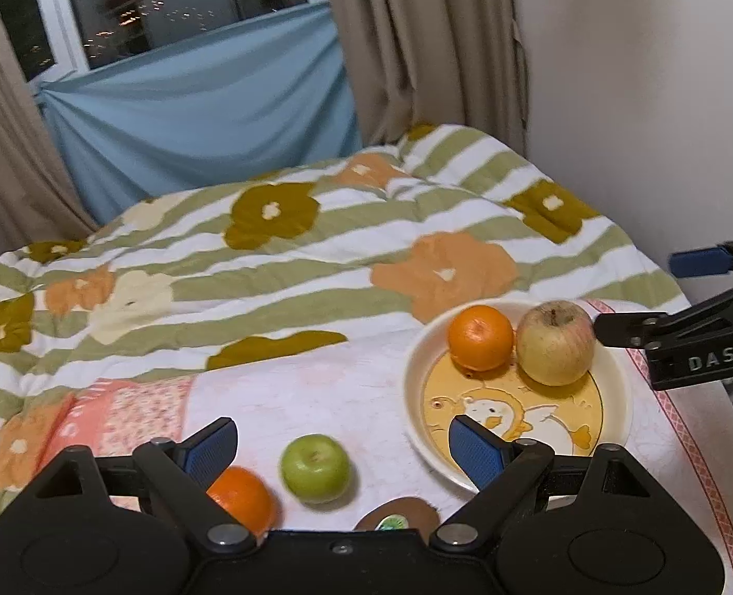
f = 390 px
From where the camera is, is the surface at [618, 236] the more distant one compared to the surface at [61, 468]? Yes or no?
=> Yes
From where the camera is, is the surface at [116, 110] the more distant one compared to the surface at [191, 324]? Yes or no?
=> Yes
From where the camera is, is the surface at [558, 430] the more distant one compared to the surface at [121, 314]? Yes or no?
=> No
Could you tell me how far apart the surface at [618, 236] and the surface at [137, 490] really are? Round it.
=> 86 centimetres
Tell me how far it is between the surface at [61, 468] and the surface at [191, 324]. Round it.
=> 72 centimetres
